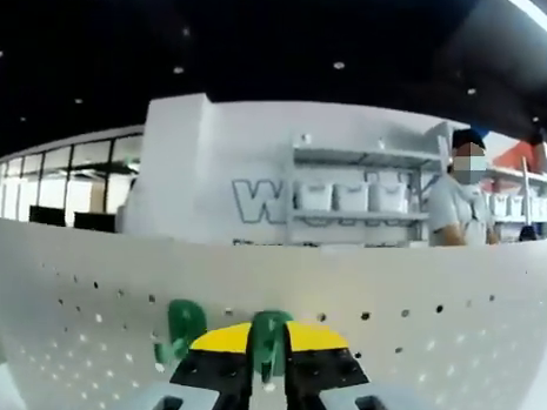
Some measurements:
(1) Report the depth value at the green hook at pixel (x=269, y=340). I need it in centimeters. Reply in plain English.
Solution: 12.6 cm or so.
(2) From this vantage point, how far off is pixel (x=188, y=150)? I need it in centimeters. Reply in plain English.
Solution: Close to 250.2 cm.
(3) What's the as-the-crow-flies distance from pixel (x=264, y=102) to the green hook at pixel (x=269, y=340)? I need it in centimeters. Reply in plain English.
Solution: About 293.4 cm apart.
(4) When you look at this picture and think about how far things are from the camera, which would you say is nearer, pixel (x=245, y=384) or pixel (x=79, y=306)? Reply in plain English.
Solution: pixel (x=245, y=384)
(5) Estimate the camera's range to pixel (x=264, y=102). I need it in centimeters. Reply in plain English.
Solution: About 276.3 cm.
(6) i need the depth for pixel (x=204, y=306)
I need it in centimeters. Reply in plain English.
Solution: 13.2 cm from the camera.
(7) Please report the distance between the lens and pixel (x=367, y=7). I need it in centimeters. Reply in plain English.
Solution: Depth: 139.9 cm.
